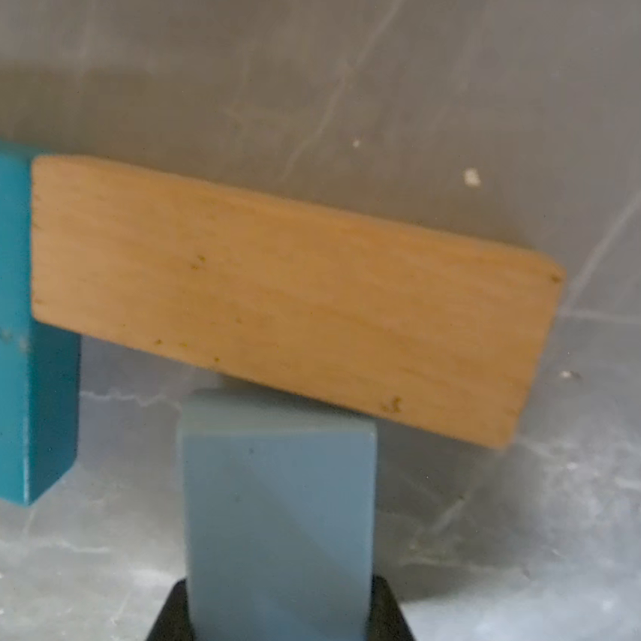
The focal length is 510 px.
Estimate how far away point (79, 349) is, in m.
0.099
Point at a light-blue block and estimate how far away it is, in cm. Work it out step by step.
Location: (307, 568)
Edge pixels: (188, 577), (371, 577)
Apparent size = 371 - 188 = 183 px
Physical size ≈ 2.9 cm
Distance from the camera = focal length * physical size / apparent size = 510 * 2.9 / 183 = 8.1 cm
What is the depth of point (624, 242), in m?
0.072
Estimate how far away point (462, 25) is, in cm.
7.0
